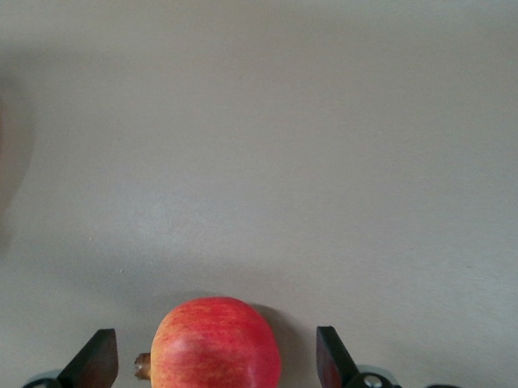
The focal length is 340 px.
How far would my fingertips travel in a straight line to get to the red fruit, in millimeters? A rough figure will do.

25 mm

